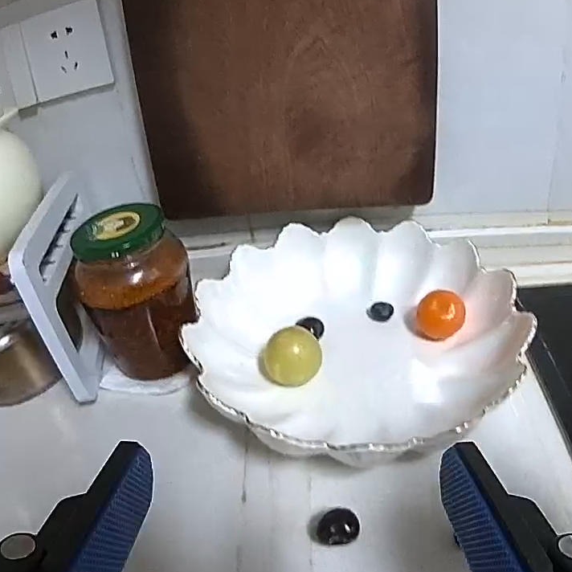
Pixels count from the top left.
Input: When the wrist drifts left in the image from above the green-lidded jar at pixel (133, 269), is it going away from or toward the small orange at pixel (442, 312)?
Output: away from
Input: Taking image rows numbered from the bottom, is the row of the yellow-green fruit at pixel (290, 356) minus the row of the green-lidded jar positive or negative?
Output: negative
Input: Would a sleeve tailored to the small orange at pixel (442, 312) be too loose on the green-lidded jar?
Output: no
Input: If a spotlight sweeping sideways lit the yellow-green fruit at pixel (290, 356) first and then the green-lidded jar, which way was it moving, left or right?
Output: left
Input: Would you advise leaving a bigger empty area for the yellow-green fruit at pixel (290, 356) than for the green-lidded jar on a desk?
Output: no
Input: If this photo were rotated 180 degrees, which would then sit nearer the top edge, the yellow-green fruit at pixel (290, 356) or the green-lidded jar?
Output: the yellow-green fruit
